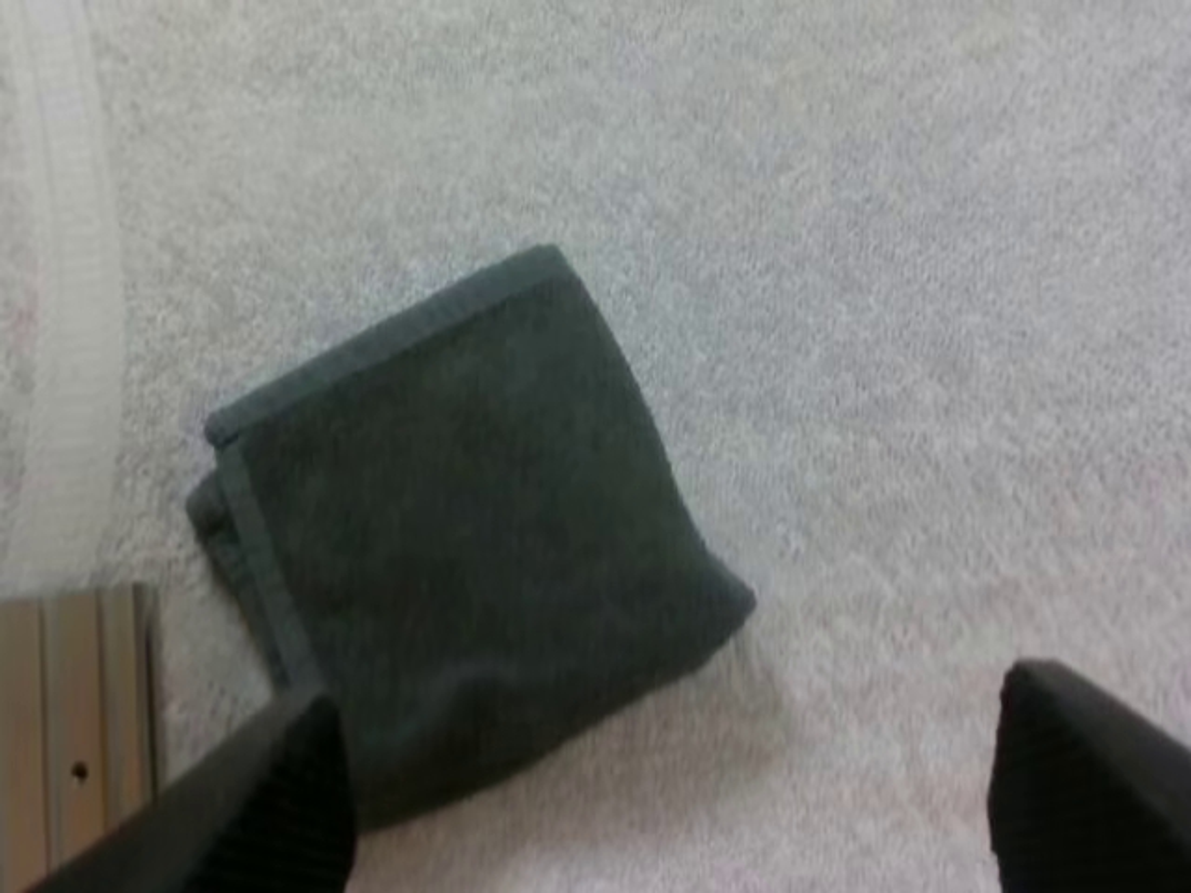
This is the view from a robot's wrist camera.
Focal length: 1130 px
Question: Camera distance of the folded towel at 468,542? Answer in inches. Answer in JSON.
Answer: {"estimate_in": 14.1}

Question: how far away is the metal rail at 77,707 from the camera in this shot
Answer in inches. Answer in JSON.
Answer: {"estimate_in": 14.4}

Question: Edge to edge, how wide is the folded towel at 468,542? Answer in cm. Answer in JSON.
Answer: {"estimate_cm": 13.9}

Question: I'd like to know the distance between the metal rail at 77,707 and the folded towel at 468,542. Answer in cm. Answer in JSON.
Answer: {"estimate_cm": 13.7}

